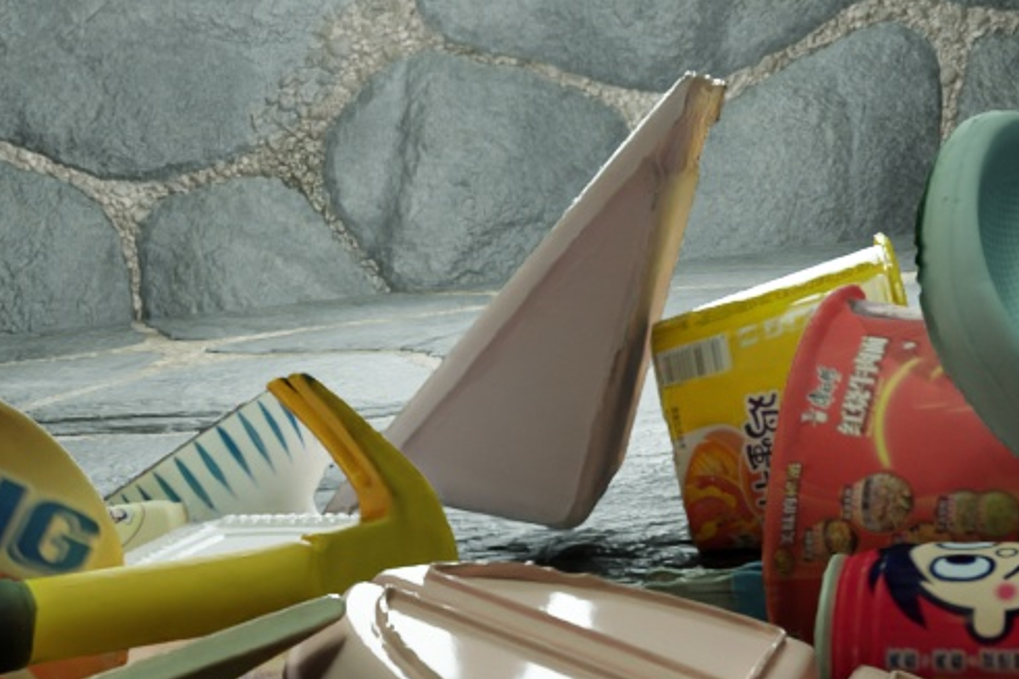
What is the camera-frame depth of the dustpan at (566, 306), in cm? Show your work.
Opposite edges: (725, 84), (416, 462)
Real size across the line of sight ≈ 23.5 cm
Size in pixels = √((725 − 416)² + (462 − 84)²) = 488 px
Focal length ≈ 1900 px
Depth = focal length × real size / size in pixels = 1900 × 23.5 / 488 = 91.5 cm
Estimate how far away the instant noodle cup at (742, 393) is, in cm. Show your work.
Opposite edges: (886, 237), (701, 550)
Real size across the line of sight ≈ 16.5 cm
Size in pixels = √((886 − 701)² + (550 − 237)²) = 364 px
Depth = focal length × real size / size in pixels = 1900 × 16.5 / 364 = 86.1 cm
